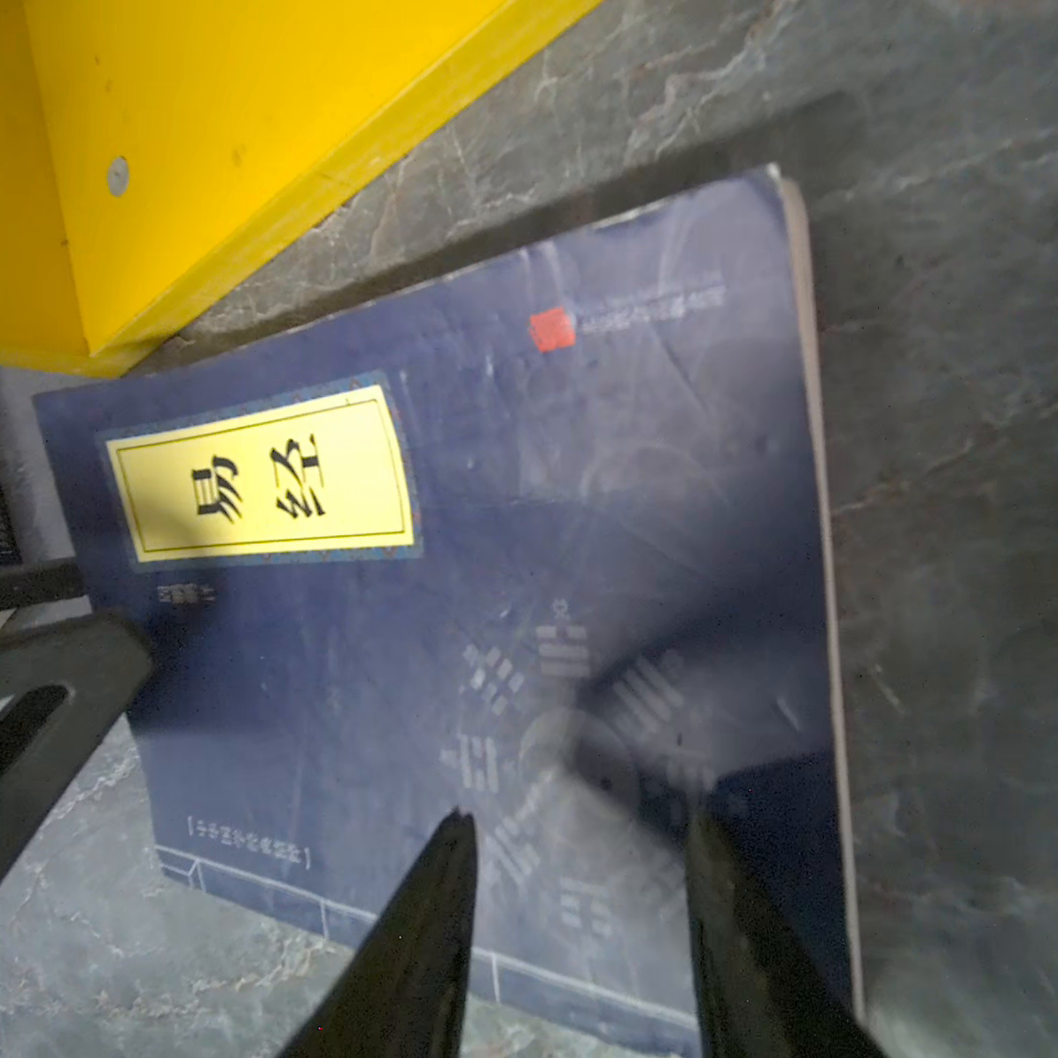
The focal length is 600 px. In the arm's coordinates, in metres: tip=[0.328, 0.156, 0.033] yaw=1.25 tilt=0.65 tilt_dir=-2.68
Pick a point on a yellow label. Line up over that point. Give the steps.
Yellow label: pixel (359, 476)
Going straight down, the gripper lands at: (602, 817)
Offset right in the image: about -0.051 m
Offset up in the image: about 0.057 m
Image right, in the arm's axes = (cos(yaw), sin(yaw)) = (cos(1.25), sin(1.25)) = (0.315, 0.949)
Image up, in the arm's axes = (-sin(yaw), cos(yaw)) = (-0.949, 0.315)
Move = offset right * image right + offset up * image up = -0.051 * (0.315, 0.949) + 0.057 * (-0.949, 0.315) = (-0.070, -0.030) m
Goal = tip + move = (0.328, 0.156) + (-0.070, -0.030) = (0.258, 0.126) m
Length of the move = sqrt((-0.070)^2 + (-0.030)^2) = 0.076 m
Lined up already (within 0.02 m)? 0.076 >= 0.02, so no
